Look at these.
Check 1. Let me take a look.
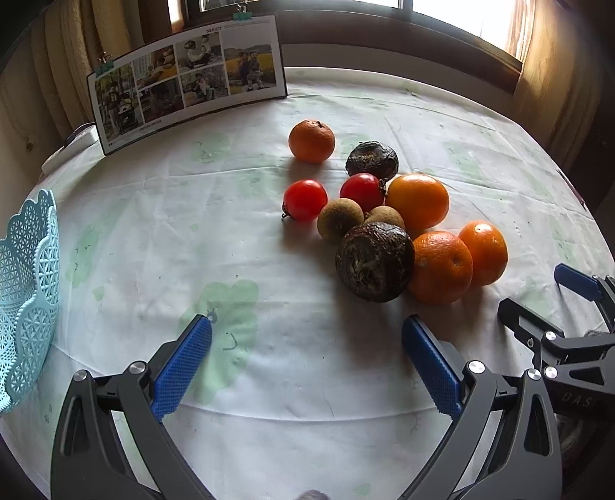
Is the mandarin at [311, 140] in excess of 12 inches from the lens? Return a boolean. false
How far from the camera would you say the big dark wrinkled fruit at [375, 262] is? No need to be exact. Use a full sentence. Relative to the camera, the big dark wrinkled fruit at [375, 262] sits at a depth of 4 inches.
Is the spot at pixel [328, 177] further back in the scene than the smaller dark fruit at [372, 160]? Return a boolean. true
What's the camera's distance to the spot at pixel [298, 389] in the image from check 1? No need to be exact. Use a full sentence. The spot at pixel [298, 389] in the image from check 1 appears at a camera distance of 4 inches.
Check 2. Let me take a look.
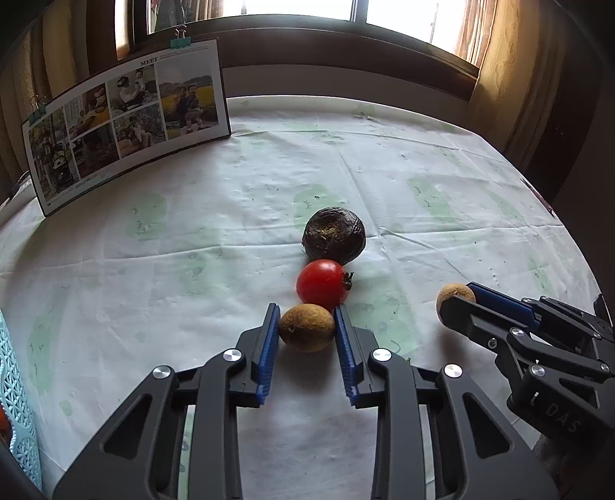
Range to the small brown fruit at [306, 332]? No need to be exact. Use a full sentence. The depth of the small brown fruit at [306, 332] is 4 inches.
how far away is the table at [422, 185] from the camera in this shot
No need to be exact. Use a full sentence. Relative to the camera, the table at [422, 185] sits at a depth of 9 inches.
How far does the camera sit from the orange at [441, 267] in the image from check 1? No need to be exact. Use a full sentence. The orange at [441, 267] in the image from check 1 sits 4 inches from the camera.
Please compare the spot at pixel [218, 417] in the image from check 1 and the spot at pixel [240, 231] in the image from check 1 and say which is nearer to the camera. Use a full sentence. Of the spot at pixel [218, 417] in the image from check 1 and the spot at pixel [240, 231] in the image from check 1, nearest the camera position is the spot at pixel [218, 417] in the image from check 1.
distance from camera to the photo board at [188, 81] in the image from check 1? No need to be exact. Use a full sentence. The depth at the photo board at [188, 81] in the image from check 1 is 9 inches.
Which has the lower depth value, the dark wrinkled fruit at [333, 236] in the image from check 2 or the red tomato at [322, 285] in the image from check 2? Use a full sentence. Measured from the camera, the closer of the dark wrinkled fruit at [333, 236] in the image from check 2 and the red tomato at [322, 285] in the image from check 2 is the red tomato.
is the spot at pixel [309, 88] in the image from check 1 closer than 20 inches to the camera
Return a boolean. true
